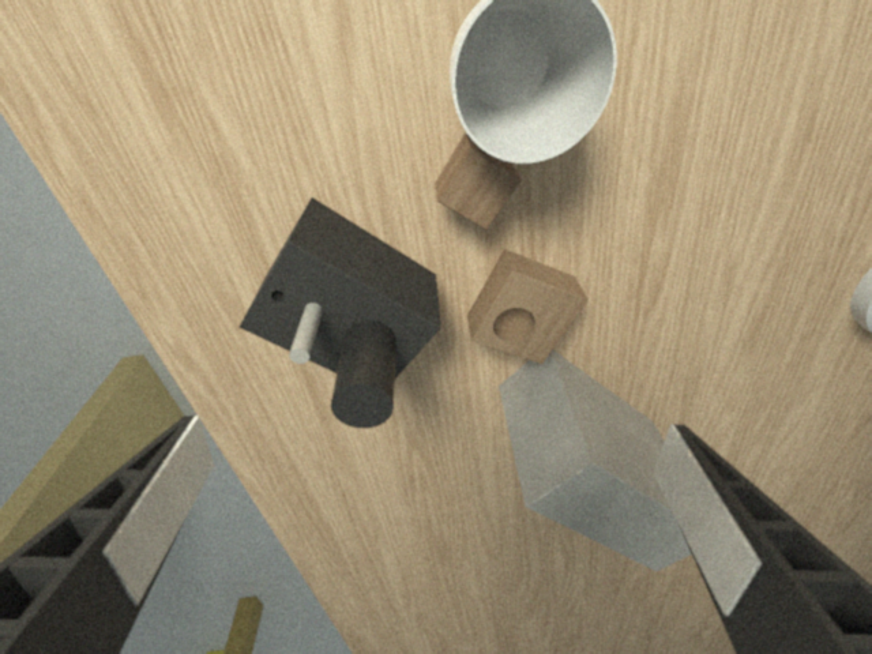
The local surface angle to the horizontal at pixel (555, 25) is 73°.
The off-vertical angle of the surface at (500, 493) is 90°.
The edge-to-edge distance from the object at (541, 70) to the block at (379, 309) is 102 mm.
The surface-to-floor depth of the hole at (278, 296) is 9 mm.
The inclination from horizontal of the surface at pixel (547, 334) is 0°.
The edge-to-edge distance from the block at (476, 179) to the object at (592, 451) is 140 mm.
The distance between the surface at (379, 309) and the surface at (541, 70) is 171 mm.
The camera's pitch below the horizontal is 54°.
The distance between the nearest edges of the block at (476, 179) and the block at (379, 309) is 57 mm.
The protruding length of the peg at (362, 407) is 59 mm.
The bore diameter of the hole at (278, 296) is 8 mm.
